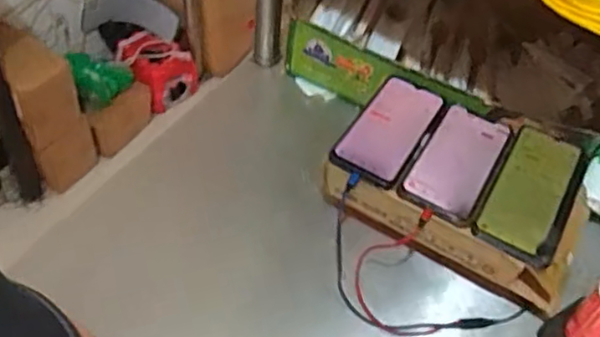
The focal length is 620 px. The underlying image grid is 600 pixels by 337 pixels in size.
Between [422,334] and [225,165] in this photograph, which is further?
[225,165]

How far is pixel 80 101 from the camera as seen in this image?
147.1cm

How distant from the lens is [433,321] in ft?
2.206

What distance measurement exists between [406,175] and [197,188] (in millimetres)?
332

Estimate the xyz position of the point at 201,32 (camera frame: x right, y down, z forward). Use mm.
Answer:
(-273, -373, 1631)

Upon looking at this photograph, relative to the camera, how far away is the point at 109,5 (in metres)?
1.568

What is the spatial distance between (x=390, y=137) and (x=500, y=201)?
0.412 ft

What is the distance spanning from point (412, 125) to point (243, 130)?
275 millimetres

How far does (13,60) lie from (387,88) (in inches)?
36.47

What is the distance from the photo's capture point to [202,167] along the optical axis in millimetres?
883

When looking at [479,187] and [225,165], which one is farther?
[225,165]

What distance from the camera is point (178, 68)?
5.401 feet

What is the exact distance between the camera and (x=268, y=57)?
0.873 m

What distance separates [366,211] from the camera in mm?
684

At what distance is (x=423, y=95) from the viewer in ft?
2.395

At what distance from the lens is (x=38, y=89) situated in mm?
1325

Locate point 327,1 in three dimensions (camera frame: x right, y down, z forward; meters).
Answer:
(0.037, -0.239, 0.865)

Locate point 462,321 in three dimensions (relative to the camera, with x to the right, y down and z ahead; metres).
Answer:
(0.159, 0.151, 0.673)

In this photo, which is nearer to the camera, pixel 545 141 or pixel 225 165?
pixel 545 141

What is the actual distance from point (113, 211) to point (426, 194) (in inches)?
17.88

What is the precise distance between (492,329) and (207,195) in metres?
0.396
